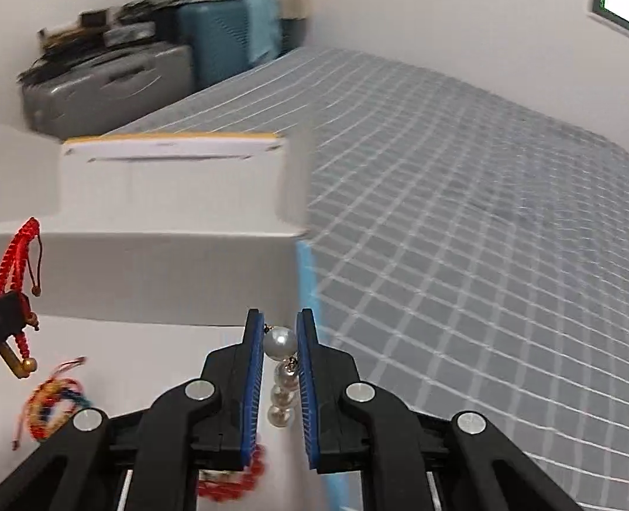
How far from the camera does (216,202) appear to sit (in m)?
0.48

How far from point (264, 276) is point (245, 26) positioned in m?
0.97

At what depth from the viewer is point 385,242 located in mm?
485

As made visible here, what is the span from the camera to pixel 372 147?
0.71 meters

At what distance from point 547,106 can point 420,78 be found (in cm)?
43.4

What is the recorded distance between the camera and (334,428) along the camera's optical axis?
7.1 centimetres

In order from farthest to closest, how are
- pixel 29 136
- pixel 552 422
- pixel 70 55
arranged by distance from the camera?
pixel 70 55
pixel 29 136
pixel 552 422

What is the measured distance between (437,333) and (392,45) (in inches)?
41.14

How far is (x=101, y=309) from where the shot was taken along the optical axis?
1.030 feet

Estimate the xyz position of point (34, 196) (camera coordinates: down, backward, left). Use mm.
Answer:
(-73, -363, 366)

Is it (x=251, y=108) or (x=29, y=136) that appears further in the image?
(x=251, y=108)

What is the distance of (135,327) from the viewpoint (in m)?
0.33

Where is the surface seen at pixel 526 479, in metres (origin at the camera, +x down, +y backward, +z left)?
(0.043, -0.050, -0.041)

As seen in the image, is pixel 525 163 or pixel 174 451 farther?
pixel 525 163

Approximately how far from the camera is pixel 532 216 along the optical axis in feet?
1.94

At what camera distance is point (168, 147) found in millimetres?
458

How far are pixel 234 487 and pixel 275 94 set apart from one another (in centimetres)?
86.5
